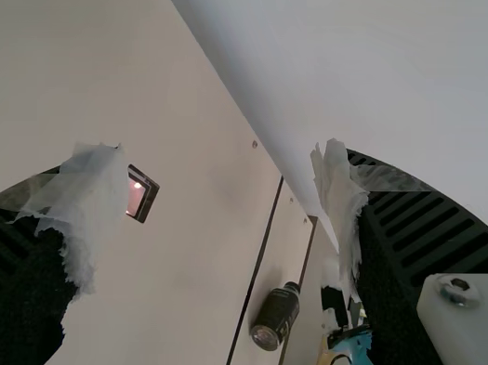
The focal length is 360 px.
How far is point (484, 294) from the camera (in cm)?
6.3
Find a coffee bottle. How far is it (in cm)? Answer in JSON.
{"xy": [277, 318], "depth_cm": 74.8}
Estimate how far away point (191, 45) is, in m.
0.503
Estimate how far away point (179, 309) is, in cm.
53.6
